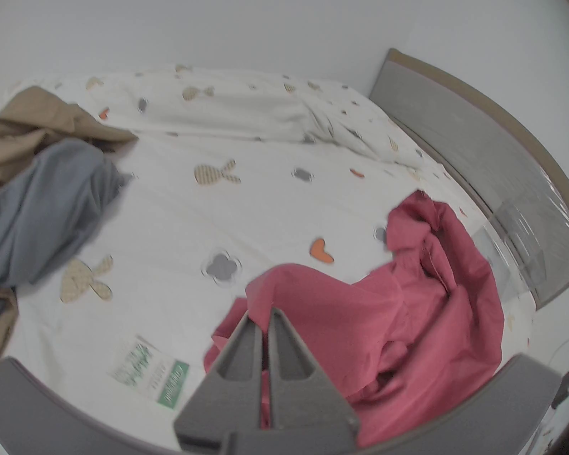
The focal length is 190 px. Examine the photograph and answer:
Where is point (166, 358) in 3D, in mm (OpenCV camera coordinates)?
(-111, 133, 139)

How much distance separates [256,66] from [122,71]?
60.4cm

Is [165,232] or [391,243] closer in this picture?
[165,232]

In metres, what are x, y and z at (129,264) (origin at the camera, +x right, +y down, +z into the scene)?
(-0.185, 0.049, 0.177)

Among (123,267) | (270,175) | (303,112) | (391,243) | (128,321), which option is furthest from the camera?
(303,112)

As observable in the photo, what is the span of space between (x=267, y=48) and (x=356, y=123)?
58.0 centimetres

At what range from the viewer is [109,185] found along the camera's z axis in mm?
202

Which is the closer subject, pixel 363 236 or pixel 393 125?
pixel 363 236

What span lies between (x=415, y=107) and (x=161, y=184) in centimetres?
124.0

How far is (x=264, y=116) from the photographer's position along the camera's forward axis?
0.41 metres

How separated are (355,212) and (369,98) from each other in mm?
1199

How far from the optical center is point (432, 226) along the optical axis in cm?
31.0

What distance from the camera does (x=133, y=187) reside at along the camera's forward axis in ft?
0.78

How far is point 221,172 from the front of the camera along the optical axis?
12.24 inches

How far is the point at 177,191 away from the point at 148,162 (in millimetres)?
109

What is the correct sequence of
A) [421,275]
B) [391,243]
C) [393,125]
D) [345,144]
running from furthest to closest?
[393,125] > [345,144] > [391,243] > [421,275]

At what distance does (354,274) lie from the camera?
25.8 centimetres

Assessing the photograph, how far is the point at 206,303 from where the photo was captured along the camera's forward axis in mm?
185

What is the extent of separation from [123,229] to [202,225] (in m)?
0.11

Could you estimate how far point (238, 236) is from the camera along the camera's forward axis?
0.802ft

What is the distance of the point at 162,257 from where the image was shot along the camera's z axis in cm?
19.6

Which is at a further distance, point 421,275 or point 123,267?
point 421,275

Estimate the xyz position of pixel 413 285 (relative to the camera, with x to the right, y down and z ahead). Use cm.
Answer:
(18.1, 8.2, 22.9)
